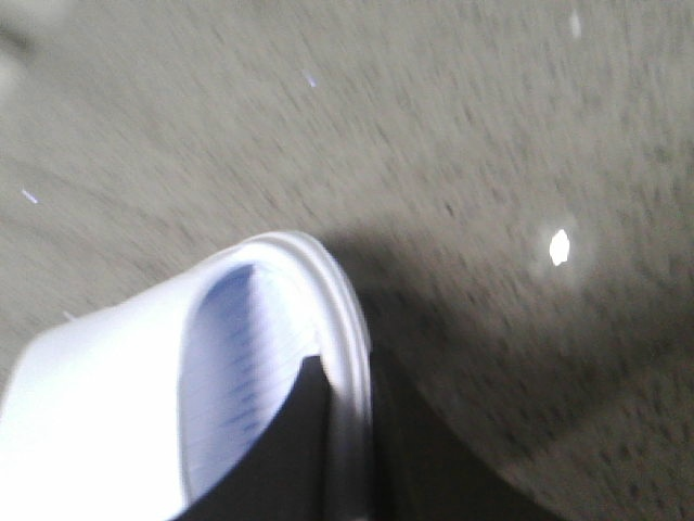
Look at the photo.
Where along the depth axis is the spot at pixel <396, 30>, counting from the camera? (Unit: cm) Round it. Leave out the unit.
22
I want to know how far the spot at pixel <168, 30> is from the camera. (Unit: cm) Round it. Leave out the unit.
34
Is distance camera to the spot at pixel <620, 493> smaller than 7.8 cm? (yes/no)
No
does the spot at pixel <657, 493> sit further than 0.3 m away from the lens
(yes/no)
No
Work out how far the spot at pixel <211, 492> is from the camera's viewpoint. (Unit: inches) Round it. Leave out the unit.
3
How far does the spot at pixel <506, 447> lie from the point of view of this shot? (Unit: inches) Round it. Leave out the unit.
6
